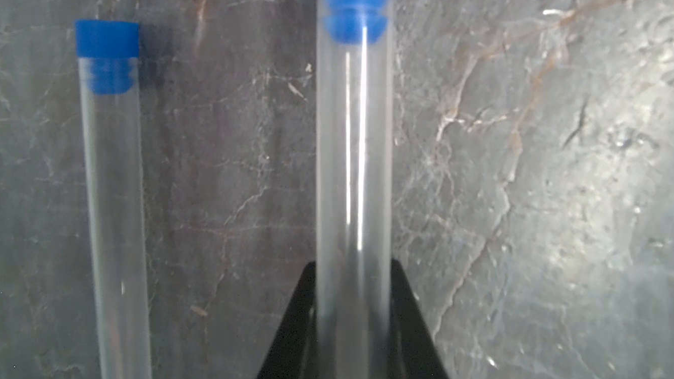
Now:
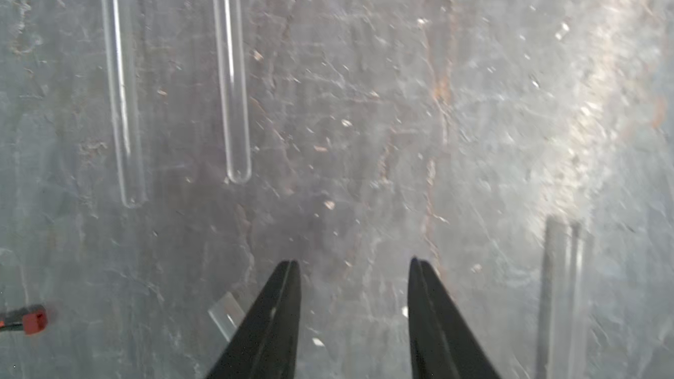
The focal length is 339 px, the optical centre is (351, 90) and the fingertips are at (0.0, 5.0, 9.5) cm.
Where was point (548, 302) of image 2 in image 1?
out of view
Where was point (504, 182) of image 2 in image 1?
out of view
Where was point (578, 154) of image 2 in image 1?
out of view
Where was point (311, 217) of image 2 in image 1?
out of view
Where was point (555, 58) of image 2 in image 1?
out of view
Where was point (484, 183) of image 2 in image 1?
out of view
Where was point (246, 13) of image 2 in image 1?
[397, 208]
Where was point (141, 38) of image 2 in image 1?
[161, 202]
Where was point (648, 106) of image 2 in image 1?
out of view
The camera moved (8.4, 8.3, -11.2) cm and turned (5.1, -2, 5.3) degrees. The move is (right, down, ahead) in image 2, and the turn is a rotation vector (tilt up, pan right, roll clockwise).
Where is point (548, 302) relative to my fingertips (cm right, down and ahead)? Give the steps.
In image 1: out of view, so can't triangulate
Depth by eye ≈ 17.6 cm
Right of the camera ≈ 10.2 cm
Down from the camera ≈ 10.3 cm
Offset = (right, down, depth) - fingertips = (10.2, 10.3, 17.6) - (0.0, 5.0, 9.5) = (10.2, 5.3, 8.1) cm
Would closing now pinch that exact spot? no
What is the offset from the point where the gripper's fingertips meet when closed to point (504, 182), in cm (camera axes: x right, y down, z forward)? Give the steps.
In image 1: out of view, so can't triangulate
Depth by eye ≈ 17.9 cm
Right of the camera ≈ 8.1 cm
Down from the camera ≈ 4.6 cm
Offset = (right, down, depth) - fingertips = (8.1, 4.6, 17.9) - (0.0, 5.0, 9.5) = (8.1, -0.4, 8.4) cm
Would closing now pinch that exact spot? no
